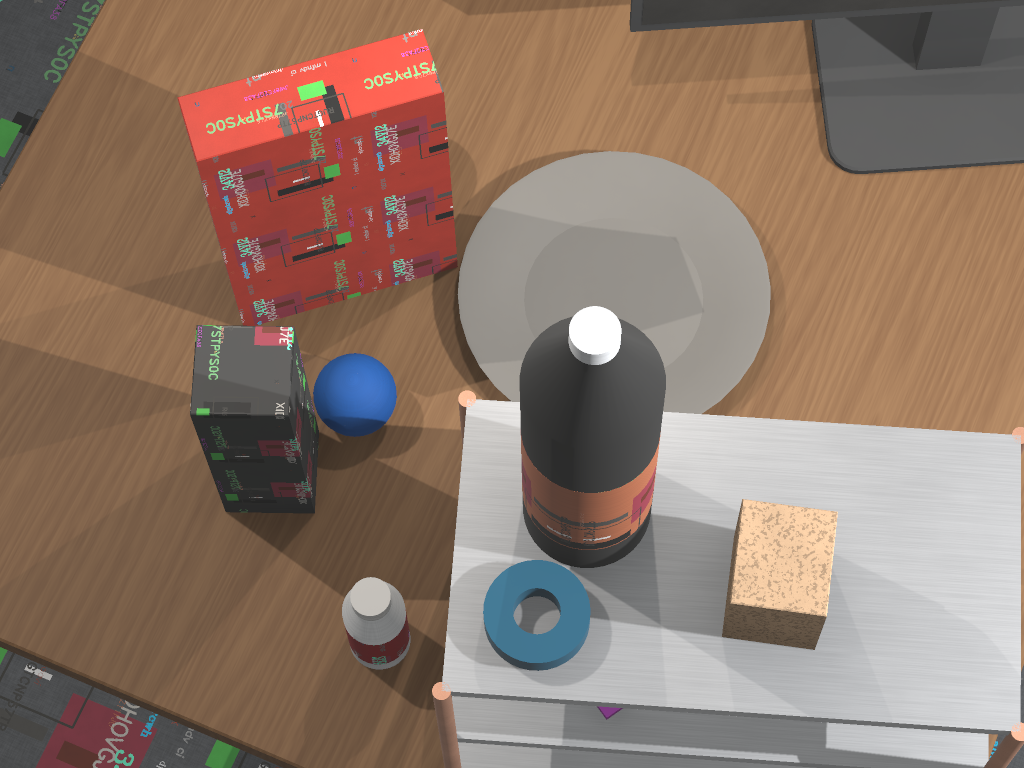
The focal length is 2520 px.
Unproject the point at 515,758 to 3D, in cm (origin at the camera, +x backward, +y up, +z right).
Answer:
(-192.7, -28.6, 0.3)

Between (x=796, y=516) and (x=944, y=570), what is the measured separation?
0.134 meters

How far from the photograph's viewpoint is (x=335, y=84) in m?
1.811

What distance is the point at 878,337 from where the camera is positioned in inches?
81.29

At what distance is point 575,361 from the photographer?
1.452m

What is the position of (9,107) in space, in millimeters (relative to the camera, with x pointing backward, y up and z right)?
(-3203, 351, -639)

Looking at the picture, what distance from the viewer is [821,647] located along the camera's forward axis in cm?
168.7

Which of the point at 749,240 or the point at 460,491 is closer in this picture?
the point at 460,491

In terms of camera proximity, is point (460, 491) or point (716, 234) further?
point (716, 234)

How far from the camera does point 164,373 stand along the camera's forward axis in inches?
81.14

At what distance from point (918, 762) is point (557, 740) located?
0.257 m

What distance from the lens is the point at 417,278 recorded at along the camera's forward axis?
208.8 cm

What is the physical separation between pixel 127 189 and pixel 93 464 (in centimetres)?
24.7

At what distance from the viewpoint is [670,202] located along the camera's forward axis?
210.0cm

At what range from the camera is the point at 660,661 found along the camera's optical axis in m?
1.685

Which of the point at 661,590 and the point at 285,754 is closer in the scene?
the point at 661,590

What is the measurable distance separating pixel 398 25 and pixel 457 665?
2.306 feet

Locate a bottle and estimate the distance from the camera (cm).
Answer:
(376, 623), 187.8 cm
